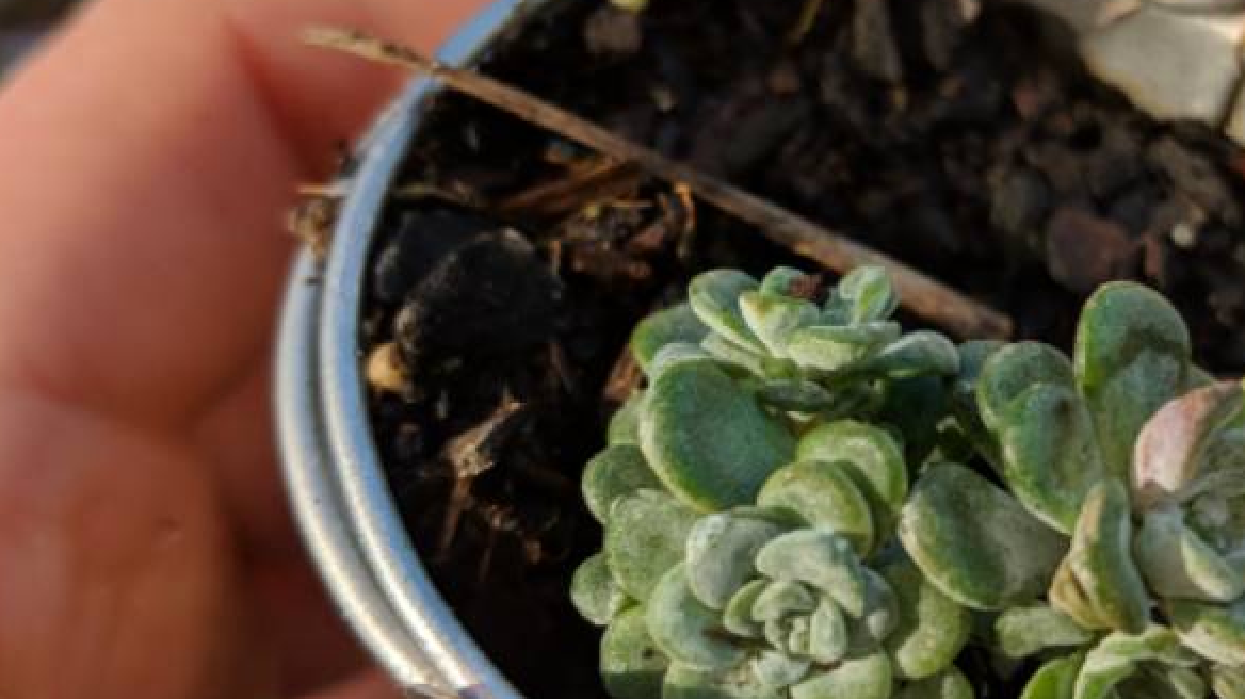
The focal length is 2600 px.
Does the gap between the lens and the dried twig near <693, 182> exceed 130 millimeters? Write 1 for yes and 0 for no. 1
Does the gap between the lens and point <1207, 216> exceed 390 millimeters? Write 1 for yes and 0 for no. 0
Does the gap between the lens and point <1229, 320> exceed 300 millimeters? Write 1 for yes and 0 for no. 0
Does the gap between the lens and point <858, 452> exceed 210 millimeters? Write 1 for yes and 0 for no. 0
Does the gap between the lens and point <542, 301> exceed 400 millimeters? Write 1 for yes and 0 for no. 0
